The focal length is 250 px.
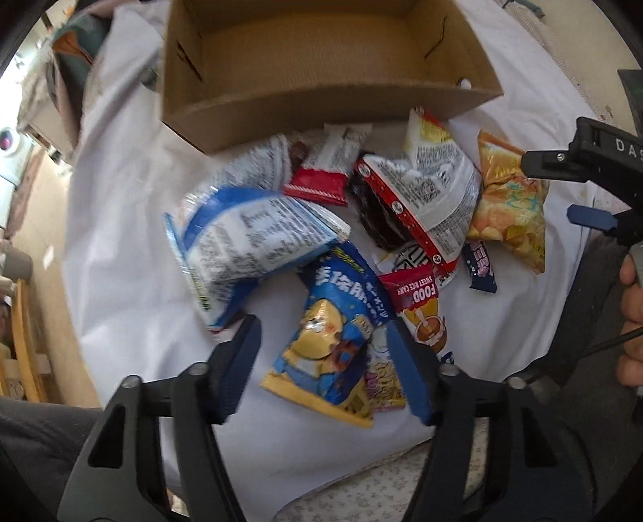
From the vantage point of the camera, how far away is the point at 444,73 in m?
0.193

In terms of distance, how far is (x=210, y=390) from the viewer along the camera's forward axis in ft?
0.203

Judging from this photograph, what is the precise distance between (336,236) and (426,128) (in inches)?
4.59

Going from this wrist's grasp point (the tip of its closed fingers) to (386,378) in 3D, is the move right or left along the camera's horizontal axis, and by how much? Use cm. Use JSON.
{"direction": "right", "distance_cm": 4.1}

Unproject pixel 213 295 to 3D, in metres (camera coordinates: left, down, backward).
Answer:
(0.061, 0.021, -0.127)

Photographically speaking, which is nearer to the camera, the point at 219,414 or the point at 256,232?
the point at 219,414

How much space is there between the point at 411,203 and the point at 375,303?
0.064 m

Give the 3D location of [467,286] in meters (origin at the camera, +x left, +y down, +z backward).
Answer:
(-0.112, 0.022, -0.168)

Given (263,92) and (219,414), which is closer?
(219,414)

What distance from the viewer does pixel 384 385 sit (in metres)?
0.140

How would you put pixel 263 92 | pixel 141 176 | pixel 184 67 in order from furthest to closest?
1. pixel 141 176
2. pixel 184 67
3. pixel 263 92

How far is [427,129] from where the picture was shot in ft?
0.531

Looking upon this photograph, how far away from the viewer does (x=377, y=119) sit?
0.674ft

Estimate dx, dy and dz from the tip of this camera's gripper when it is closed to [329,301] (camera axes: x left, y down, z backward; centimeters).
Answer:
(-0.4, -1.1, -0.1)

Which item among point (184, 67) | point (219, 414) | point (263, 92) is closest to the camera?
point (219, 414)

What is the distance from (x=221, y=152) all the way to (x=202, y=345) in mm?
168

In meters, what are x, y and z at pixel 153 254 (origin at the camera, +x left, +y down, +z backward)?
(0.145, -0.003, -0.177)

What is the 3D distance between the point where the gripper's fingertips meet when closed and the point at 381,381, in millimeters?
58

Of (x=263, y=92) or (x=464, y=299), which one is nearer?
(x=263, y=92)

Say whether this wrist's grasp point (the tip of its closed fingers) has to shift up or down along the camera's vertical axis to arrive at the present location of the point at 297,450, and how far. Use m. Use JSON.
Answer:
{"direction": "down", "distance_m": 0.101}

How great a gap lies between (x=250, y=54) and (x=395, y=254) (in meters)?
0.260

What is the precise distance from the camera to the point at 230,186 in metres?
0.139

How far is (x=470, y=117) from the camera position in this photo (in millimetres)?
221

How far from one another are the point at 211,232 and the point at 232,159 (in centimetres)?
10.8

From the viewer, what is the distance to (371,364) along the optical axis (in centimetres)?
14.2

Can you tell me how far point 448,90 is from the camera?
0.146m

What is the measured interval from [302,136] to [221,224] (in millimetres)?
122
